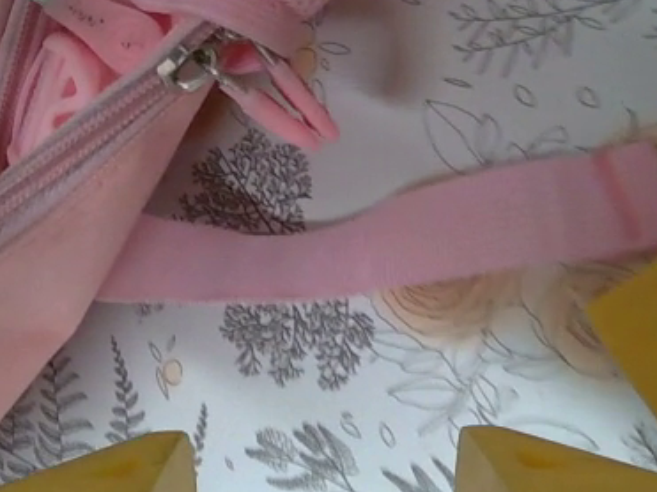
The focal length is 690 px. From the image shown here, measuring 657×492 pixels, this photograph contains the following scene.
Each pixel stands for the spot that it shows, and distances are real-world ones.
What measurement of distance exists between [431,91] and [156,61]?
0.266 feet

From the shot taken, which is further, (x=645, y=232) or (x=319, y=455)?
(x=319, y=455)

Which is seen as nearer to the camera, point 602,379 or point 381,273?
point 602,379

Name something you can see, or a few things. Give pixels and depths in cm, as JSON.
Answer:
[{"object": "zipper pulls", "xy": [188, 68], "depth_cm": 14.2}, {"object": "loose pink strap", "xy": [401, 239], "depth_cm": 18.6}]

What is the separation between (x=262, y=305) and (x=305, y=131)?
61 mm

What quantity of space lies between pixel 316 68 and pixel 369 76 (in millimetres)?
19

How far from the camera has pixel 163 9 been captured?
14.9 cm

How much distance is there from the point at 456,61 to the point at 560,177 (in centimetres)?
4.4

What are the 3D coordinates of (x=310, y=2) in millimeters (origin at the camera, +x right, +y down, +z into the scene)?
(-4, -55, 152)

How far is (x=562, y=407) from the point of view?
0.161 meters

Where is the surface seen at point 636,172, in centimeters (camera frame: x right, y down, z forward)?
(7.2, -1.7, 16.2)

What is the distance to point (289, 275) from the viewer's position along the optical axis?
0.654ft

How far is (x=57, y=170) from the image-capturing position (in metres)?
0.142

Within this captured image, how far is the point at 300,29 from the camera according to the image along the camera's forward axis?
15.0 cm

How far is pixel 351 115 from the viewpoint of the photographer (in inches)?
7.88

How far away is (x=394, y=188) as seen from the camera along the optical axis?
0.190 metres

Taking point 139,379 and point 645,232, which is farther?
point 139,379

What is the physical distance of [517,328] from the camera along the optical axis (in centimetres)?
16.9
